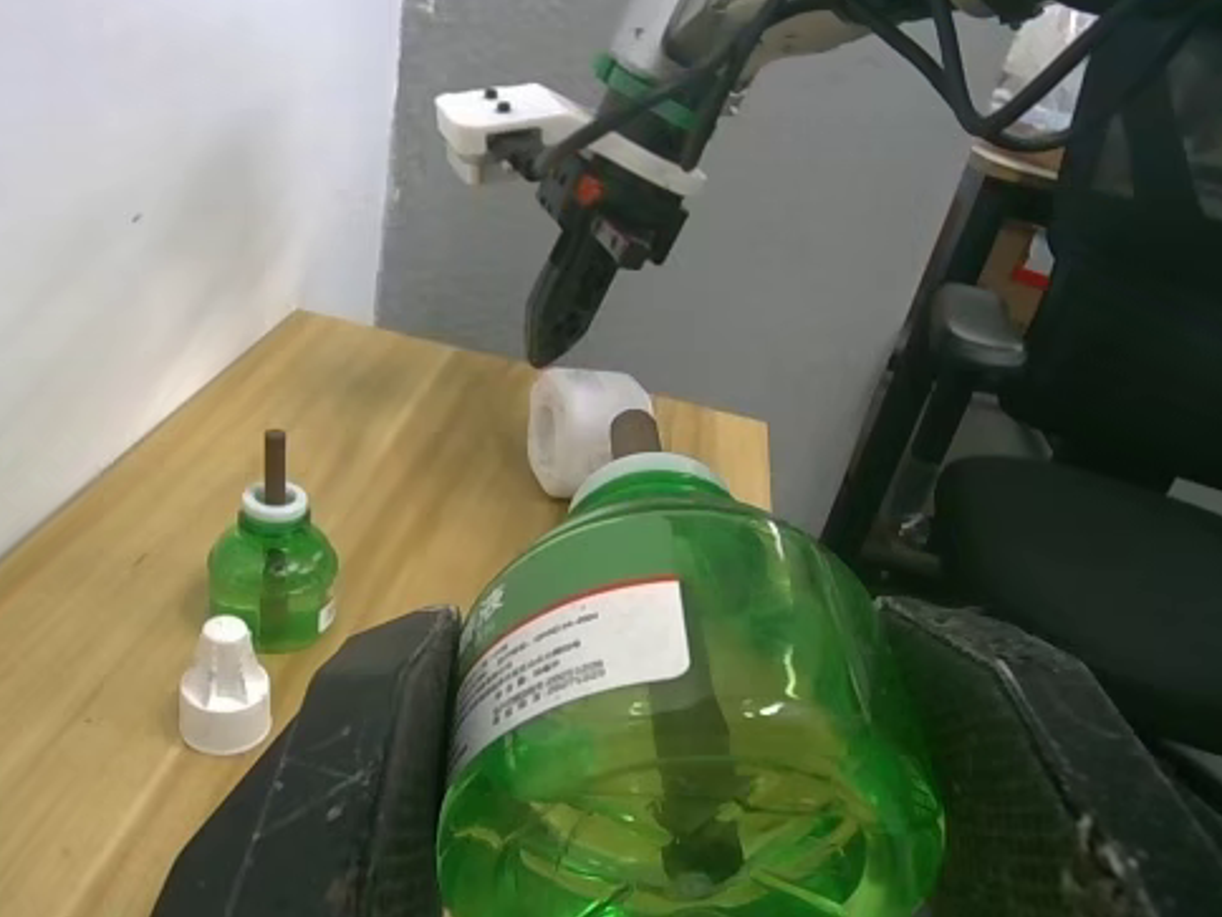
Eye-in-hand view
If the green bottle at (693,812) were perfectly sharp in this shot, would any blur on the white cap at (225,716) come from it being behind the focus or in front of the focus?
Behind the focus
In a frame centered on the green bottle at (693,812) with image x pointing right, is the x coordinate of the white cap at (225,716) negative or positive?
Negative
If the green bottle at (693,812) were nudged slightly rightward in the image, would it get farther sideways from the white cap at (225,716)?
Yes
